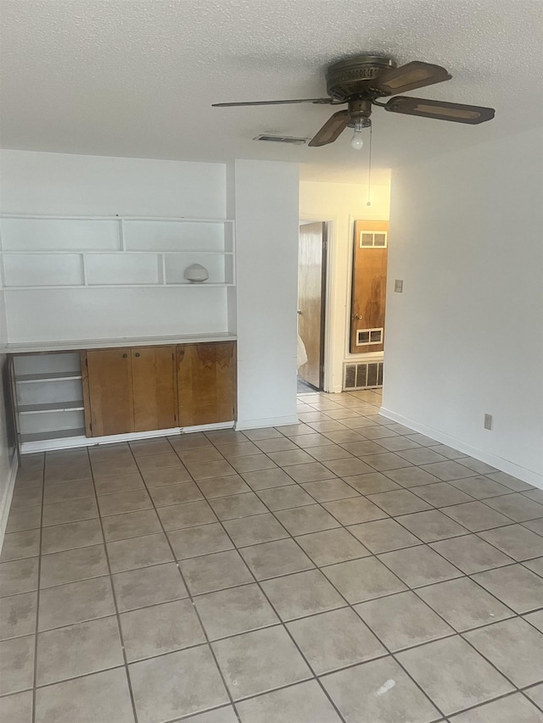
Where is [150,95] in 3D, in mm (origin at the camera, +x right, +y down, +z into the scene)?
(-636, -1401, 2736)

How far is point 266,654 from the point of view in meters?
2.04

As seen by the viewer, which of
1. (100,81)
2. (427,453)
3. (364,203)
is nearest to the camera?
(100,81)

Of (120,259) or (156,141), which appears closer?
(156,141)

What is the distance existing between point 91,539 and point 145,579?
55 centimetres

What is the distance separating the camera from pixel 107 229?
451 cm

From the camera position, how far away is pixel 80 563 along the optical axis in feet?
8.76

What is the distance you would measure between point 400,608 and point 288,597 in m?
0.50

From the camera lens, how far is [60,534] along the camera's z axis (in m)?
2.96

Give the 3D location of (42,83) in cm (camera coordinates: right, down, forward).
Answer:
(-113, -137, 256)

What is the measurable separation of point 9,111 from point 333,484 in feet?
10.2

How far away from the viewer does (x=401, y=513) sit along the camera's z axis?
10.5 ft

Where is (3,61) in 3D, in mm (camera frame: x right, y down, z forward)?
(-1175, -1318, 2283)

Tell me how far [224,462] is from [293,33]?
293 centimetres

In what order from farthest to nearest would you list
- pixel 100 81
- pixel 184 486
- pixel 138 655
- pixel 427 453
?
pixel 427 453, pixel 184 486, pixel 100 81, pixel 138 655

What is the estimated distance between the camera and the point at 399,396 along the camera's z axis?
507 cm

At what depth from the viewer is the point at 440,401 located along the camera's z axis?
4.46 meters

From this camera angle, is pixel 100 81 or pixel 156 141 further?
pixel 156 141

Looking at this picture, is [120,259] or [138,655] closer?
[138,655]

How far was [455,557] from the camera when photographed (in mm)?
2711

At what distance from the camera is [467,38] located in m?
2.08

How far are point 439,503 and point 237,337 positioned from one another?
7.38ft

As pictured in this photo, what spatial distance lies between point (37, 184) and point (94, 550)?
3017mm
